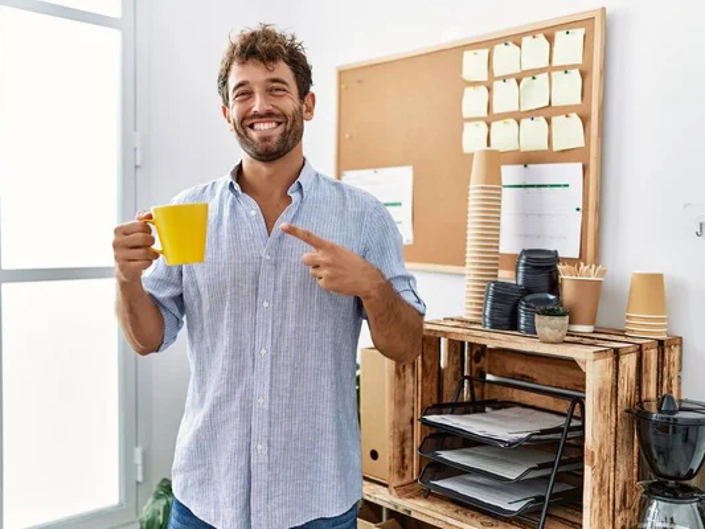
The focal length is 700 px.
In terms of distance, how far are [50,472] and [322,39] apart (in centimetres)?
173

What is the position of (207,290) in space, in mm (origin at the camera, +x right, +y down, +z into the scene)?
(-271, 48, 1303)

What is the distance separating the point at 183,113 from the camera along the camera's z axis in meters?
2.48

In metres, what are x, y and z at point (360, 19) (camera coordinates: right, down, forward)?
(0.03, -0.82, 2.34)

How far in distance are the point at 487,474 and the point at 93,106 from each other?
168 centimetres

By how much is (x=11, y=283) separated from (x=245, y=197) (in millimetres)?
1175

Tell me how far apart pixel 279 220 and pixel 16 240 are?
4.03 feet

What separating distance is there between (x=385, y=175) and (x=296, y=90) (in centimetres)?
92

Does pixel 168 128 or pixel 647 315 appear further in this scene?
pixel 168 128

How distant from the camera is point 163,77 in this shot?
2425 millimetres

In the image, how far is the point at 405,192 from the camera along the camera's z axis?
218cm

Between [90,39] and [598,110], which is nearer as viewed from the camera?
[598,110]

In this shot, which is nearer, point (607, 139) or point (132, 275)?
point (132, 275)

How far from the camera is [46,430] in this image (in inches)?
88.4

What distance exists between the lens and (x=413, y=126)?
215 centimetres

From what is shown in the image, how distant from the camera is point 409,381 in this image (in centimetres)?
178

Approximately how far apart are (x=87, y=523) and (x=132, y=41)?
63.9 inches

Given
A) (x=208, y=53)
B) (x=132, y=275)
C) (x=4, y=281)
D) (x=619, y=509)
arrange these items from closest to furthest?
1. (x=132, y=275)
2. (x=619, y=509)
3. (x=4, y=281)
4. (x=208, y=53)

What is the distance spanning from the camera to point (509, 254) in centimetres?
189

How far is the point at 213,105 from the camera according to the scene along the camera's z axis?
8.43ft

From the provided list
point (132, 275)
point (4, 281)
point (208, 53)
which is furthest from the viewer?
point (208, 53)

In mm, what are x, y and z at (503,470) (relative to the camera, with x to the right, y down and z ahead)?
(337, 459, 1574)

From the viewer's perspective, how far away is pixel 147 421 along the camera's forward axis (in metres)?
2.44
